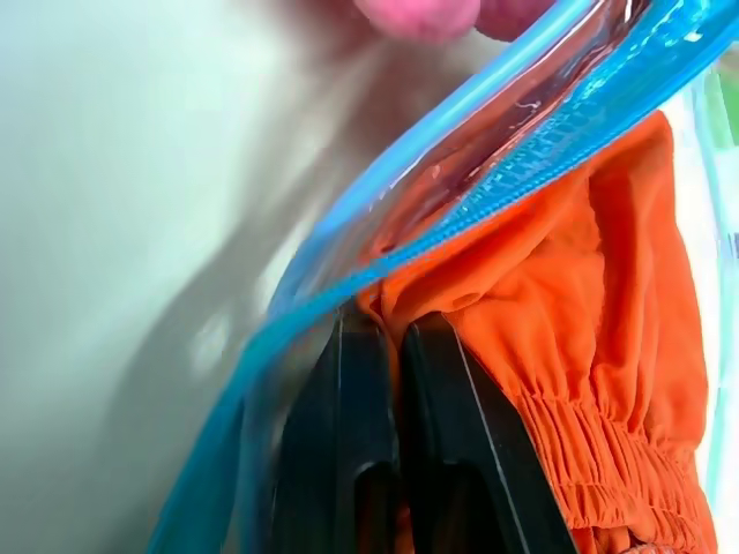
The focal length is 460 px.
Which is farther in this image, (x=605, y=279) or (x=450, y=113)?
(x=605, y=279)

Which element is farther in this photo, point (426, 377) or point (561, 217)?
point (561, 217)

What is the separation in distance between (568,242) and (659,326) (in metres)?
0.05

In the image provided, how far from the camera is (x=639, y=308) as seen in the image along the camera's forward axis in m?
0.14

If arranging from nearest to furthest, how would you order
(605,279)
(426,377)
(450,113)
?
(426,377) → (450,113) → (605,279)

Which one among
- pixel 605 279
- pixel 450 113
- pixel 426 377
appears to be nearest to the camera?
pixel 426 377

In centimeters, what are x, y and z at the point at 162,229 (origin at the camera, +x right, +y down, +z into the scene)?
(-4.2, -1.0, 9.6)

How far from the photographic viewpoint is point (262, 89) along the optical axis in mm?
118

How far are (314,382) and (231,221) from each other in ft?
0.17

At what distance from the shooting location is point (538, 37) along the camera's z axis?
0.09m

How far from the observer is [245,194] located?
0.11m

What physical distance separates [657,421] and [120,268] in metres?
0.15

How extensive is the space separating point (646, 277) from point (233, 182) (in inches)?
4.93

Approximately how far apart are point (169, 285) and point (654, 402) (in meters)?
0.14

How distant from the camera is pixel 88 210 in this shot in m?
0.09

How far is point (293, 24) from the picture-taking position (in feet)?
0.40

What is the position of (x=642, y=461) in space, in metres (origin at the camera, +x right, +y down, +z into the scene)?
(0.074, 0.048, 0.118)

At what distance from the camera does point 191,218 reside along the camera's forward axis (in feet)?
0.33

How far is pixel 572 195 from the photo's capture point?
0.419ft

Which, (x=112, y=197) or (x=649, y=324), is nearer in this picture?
(x=112, y=197)

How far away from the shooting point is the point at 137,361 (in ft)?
0.29

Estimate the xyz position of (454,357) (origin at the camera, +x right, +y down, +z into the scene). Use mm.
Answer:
(15, 13, 73)

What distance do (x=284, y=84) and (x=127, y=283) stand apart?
0.216 ft
